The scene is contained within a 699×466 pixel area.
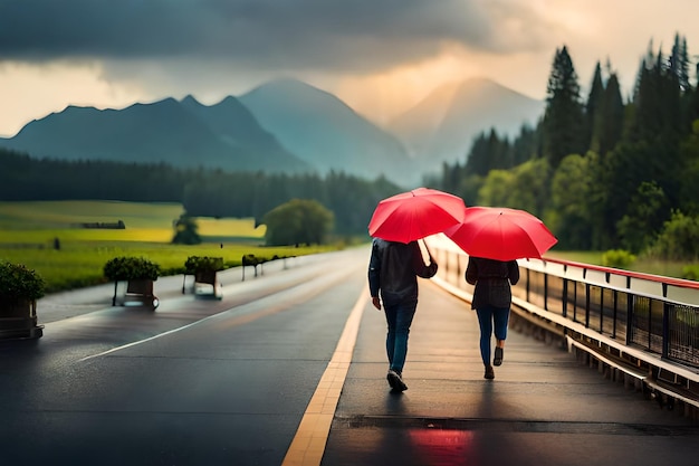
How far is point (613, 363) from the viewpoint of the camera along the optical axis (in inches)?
471

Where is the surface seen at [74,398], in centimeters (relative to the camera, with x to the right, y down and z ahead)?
(-280, 168, 1020)

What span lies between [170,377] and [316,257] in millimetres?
67573

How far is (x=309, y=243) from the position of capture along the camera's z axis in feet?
236

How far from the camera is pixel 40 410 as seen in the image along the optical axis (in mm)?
9492

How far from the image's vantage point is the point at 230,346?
15719mm

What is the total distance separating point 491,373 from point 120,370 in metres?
4.54

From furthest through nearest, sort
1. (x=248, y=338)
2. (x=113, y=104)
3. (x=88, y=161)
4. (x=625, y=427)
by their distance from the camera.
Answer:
(x=113, y=104) > (x=88, y=161) > (x=248, y=338) > (x=625, y=427)

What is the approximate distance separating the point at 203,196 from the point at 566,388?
1926 inches

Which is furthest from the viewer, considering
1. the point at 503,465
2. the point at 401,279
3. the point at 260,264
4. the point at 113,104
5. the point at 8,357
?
the point at 113,104

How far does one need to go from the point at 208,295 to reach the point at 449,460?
24.7 metres

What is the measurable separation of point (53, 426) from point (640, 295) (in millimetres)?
6338

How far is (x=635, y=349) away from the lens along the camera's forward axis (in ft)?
37.4

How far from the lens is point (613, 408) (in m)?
10.1

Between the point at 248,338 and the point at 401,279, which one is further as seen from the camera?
the point at 248,338

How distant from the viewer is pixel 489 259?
38.8 ft

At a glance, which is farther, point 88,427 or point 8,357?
point 8,357

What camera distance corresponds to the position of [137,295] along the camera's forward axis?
25.3 metres

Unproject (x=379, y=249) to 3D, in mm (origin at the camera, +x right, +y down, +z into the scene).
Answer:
(320, 181, 10844)

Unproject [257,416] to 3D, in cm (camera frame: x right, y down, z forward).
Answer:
(-85, 169, 927)

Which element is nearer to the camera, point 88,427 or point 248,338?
point 88,427

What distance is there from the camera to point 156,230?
44969mm

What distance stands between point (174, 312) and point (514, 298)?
26.8 ft
